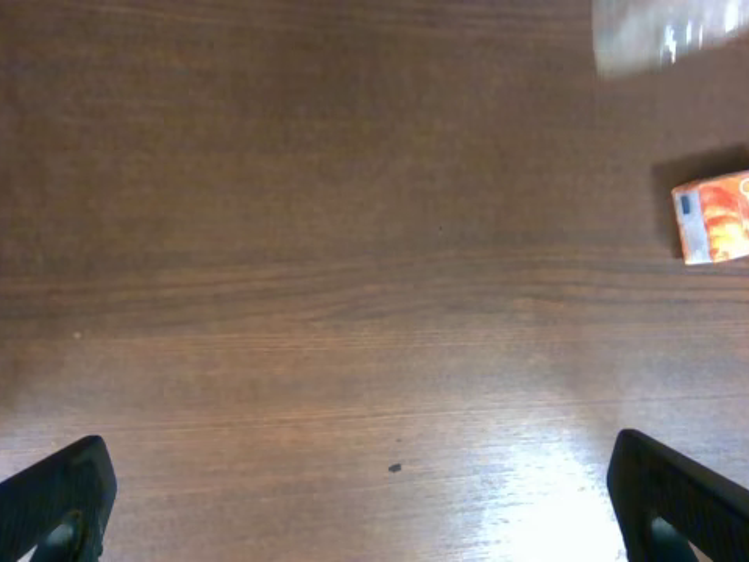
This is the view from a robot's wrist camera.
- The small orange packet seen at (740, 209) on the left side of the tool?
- Nope
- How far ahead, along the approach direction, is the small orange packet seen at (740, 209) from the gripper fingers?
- ~23.6 cm
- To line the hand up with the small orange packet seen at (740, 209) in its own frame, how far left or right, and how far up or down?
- 23.8 cm right / 2.7 cm down
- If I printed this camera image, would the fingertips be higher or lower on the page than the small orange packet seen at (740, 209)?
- Lower
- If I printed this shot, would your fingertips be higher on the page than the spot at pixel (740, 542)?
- Yep
